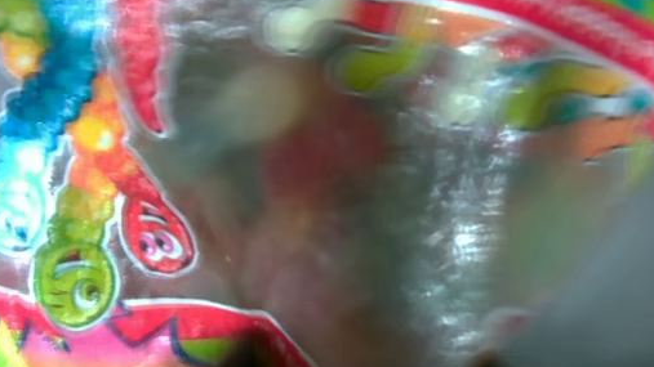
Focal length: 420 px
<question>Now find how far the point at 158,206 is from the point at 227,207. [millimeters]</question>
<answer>around 12 millimeters</answer>
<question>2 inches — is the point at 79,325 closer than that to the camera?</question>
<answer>no</answer>
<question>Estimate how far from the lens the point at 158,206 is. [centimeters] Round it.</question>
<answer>around 8 centimeters</answer>
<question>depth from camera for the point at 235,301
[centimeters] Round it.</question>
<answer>around 8 centimeters</answer>
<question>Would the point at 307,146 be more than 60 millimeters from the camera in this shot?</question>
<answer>yes</answer>
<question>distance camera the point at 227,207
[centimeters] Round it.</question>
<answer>around 8 centimeters</answer>
